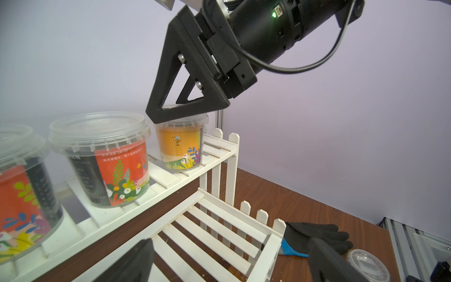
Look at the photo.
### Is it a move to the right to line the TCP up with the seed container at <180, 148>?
nope

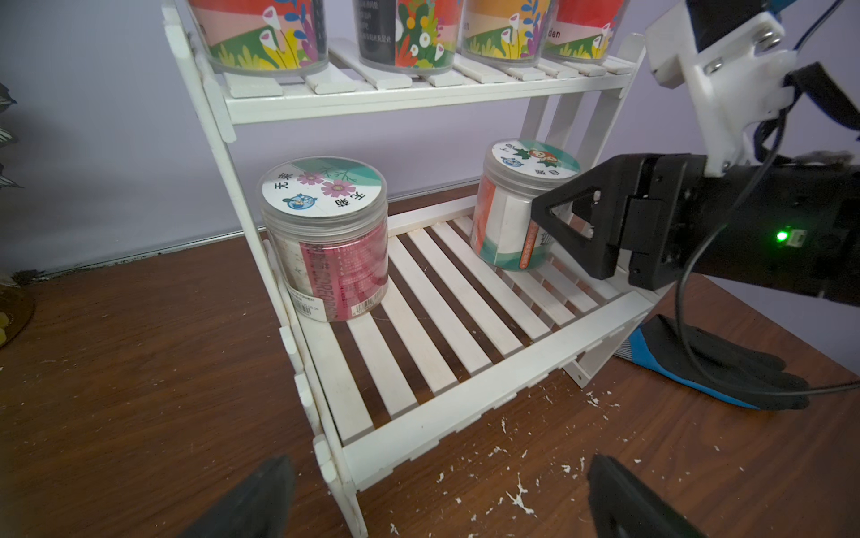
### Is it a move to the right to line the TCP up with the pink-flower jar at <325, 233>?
nope

